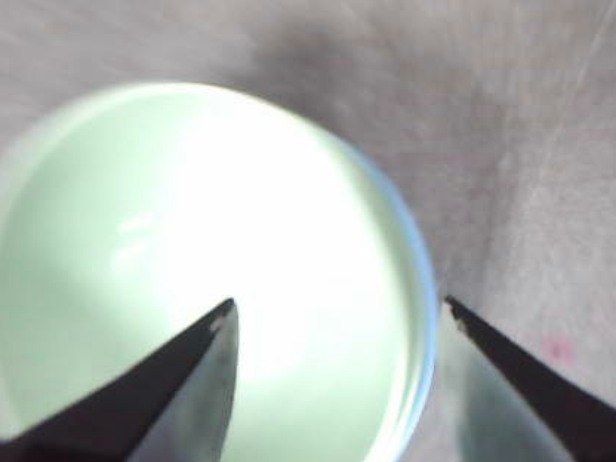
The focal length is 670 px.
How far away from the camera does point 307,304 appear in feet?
0.767

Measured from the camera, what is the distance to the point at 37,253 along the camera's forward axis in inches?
8.75

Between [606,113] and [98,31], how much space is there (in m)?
0.215

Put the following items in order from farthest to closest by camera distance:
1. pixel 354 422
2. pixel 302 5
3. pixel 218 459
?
pixel 302 5
pixel 354 422
pixel 218 459

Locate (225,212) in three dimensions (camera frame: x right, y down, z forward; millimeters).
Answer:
(-29, -7, 239)

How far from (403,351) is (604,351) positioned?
8.5cm

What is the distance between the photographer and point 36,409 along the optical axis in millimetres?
217

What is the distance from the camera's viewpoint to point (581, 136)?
0.226 meters

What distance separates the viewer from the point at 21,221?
0.702ft

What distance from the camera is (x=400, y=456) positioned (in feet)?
0.821

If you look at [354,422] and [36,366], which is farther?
[36,366]

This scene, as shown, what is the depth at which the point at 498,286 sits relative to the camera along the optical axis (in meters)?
0.237

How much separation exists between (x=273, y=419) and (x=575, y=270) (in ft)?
0.372

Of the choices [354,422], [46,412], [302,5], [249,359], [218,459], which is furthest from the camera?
[302,5]

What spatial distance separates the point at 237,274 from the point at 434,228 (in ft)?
0.243

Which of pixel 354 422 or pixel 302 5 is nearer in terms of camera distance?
pixel 354 422

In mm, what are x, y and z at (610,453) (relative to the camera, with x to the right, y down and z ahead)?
(33, 24, 73)

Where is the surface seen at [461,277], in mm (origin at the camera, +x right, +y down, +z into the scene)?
(56, 17, 242)

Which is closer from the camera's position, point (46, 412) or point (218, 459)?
point (218, 459)

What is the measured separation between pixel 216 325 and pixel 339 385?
102 mm

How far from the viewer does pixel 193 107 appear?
19.7 centimetres

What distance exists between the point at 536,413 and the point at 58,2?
0.291 meters

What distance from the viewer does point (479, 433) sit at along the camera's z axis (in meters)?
0.108
